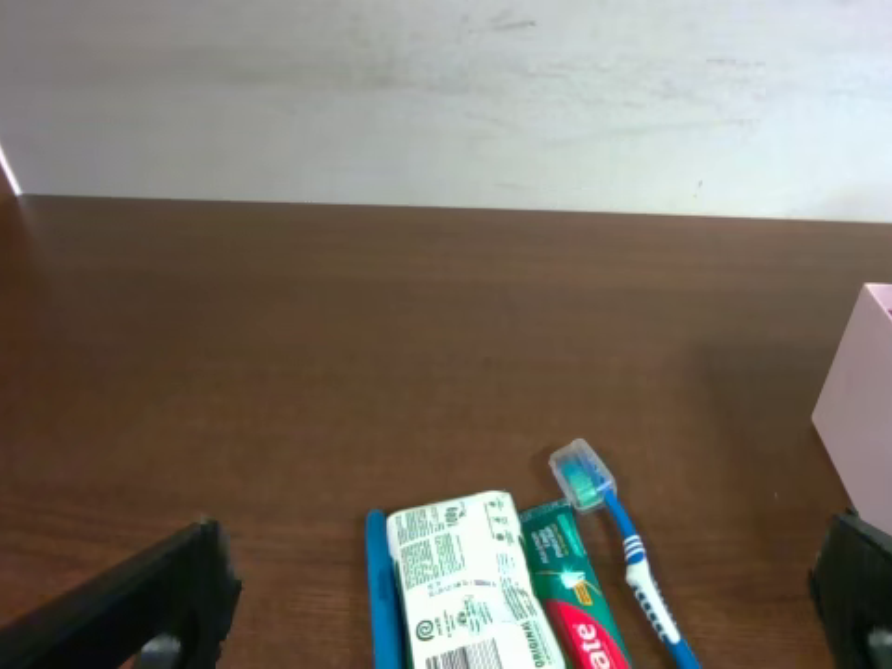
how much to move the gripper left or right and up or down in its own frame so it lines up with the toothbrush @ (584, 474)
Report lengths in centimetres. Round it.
Right: 3 cm; down: 12 cm
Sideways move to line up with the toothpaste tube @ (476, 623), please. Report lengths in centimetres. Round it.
Left: 2 cm
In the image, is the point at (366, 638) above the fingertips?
No
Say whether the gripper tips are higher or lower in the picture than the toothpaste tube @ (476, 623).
Higher
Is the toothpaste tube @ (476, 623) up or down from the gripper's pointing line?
Down
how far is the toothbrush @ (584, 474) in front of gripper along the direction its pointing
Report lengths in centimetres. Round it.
17 cm
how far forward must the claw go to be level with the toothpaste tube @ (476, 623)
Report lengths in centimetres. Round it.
8 cm
